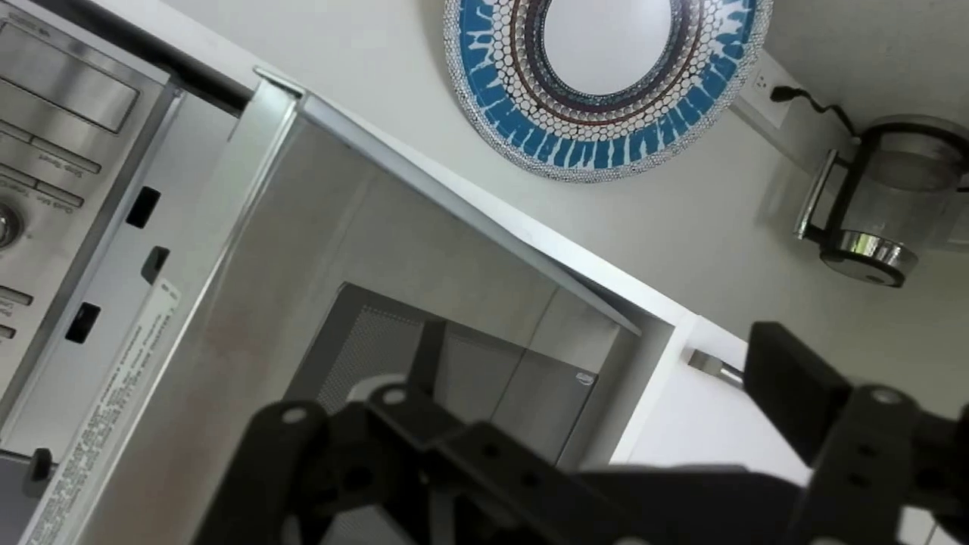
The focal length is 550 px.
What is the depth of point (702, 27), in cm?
77.8
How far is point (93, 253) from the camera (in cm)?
32.5
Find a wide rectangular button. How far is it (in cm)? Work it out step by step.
Pixel: (51, 74)
Endpoints: (49, 100), (71, 56)
Apparent size = √((71 - 49)² + (100 - 56)²) = 49 px
Physical size ≈ 2.7 cm
Depth = focal length · physical size / apparent size = 550 · 2.7 / 49 = 30.3 cm
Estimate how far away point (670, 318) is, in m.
0.484
